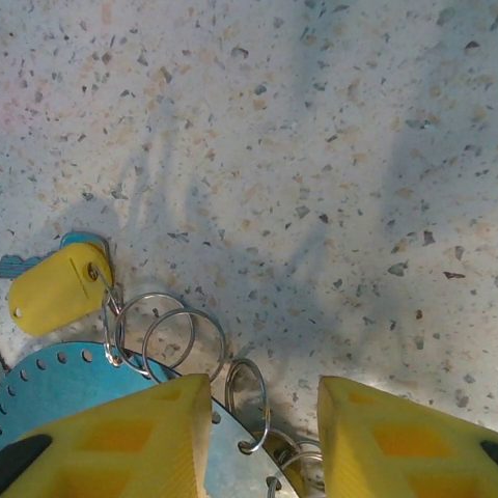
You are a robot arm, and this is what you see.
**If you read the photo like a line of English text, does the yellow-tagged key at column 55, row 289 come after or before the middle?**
before

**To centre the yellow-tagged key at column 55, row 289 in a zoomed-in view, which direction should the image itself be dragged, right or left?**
right

